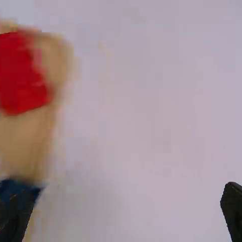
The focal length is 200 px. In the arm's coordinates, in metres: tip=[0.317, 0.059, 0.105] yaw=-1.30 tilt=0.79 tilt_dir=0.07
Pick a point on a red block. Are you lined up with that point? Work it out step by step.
Red block: pixel (17, 75)
Spot straight below the gripper: (103, 190)
Offset right in the picture ≈ -0.105 m
Offset up in the picture ≈ 0.127 m
Picture right, in the arm's axes = (cos(yaw), sin(yaw)) = (cos(-1.30), sin(-1.30)) = (0.267, -0.964)
Picture up, in the arm's axes = (-sin(yaw), cos(yaw)) = (0.964, 0.267)
Move = offset right × picture right + offset up × picture up = -0.105 × (0.267, -0.964) + 0.127 × (0.964, 0.267) = (0.094, 0.135) m
New position = tip + move = (0.317, 0.059) + (0.094, 0.135) = (0.411, 0.194) m
Distance to move = √(0.094² + 0.135²) = 0.165 m
Lined up (within 0.02 m)? 0.165 ≥ 0.02, so no
